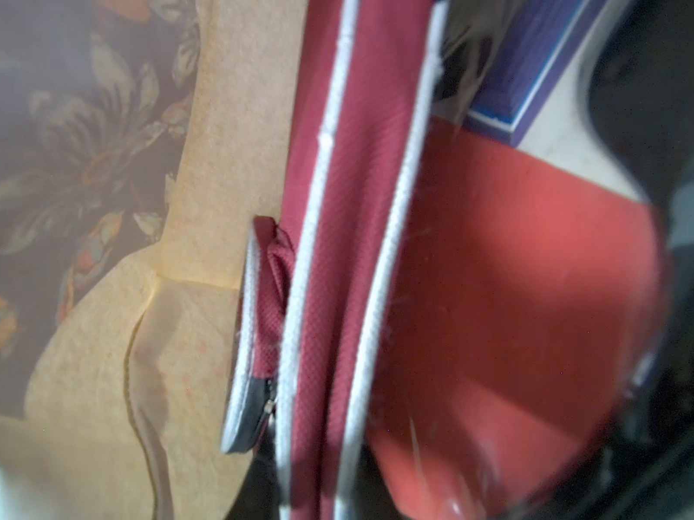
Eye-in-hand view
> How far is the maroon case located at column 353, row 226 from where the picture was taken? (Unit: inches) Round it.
About 3in.
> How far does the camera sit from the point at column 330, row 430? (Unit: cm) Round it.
About 7cm.
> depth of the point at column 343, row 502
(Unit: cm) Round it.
About 7cm.
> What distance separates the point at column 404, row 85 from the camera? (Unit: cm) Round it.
About 6cm.
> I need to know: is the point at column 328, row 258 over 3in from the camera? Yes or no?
No.
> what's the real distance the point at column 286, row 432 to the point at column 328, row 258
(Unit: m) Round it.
About 0.04m.
